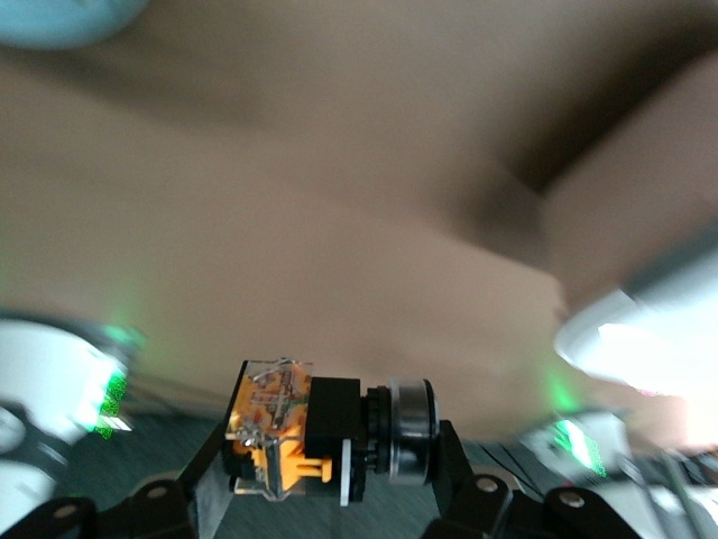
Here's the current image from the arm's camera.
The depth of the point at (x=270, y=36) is 268 mm.
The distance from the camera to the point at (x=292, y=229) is 407 mm.
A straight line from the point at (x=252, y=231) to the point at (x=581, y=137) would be 294 mm long.
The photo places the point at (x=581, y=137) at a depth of 350 mm.
